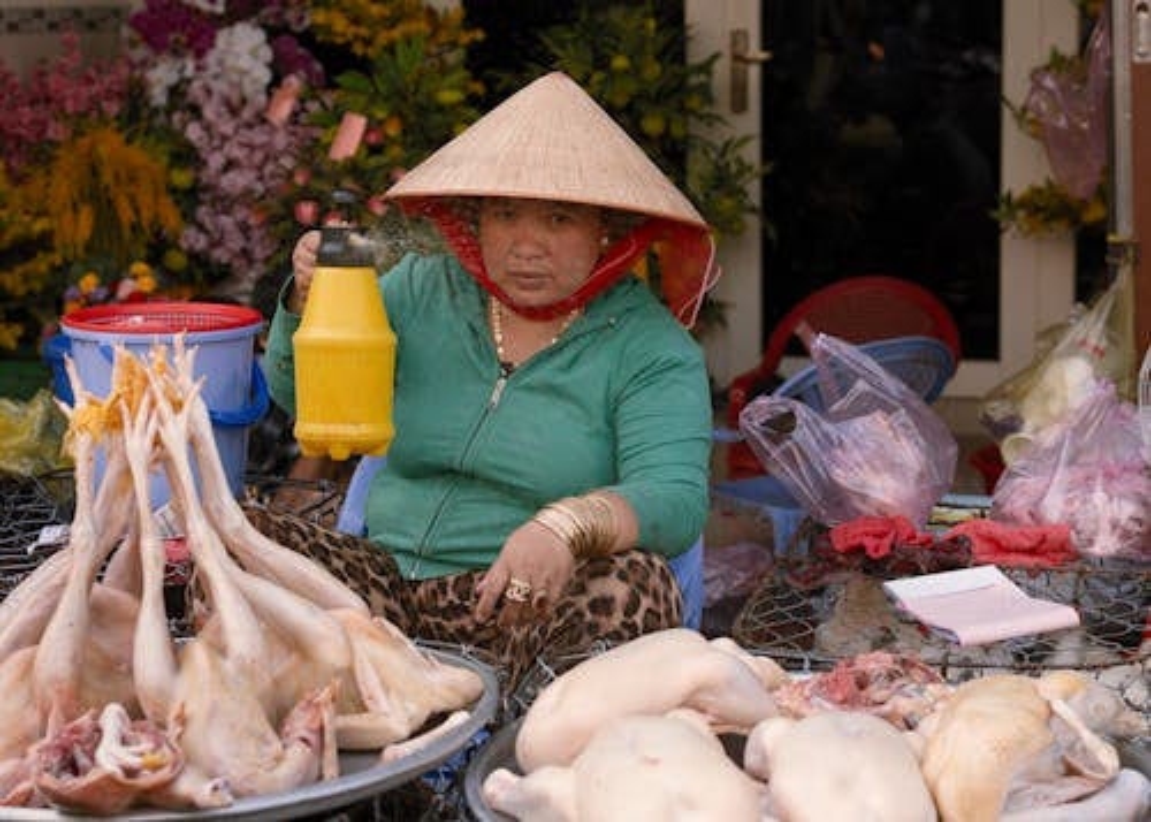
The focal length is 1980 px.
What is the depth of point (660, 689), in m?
1.952
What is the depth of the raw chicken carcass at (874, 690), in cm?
204.5
